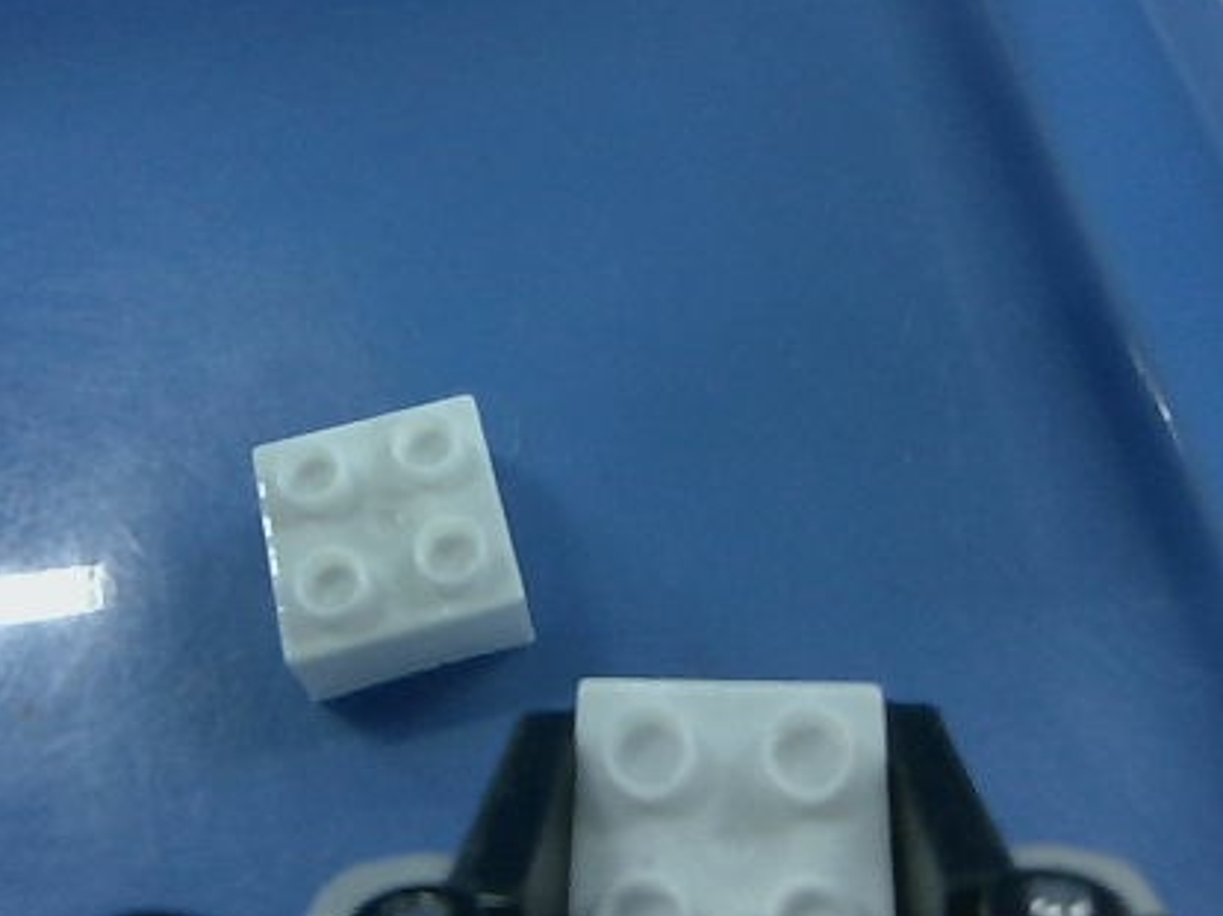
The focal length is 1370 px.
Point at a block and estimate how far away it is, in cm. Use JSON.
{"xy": [381, 511], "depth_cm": 18.6}
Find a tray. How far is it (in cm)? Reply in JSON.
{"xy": [726, 75], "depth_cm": 25.2}
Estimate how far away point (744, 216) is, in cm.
23.5
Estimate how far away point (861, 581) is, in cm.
20.2
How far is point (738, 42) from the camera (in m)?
0.256
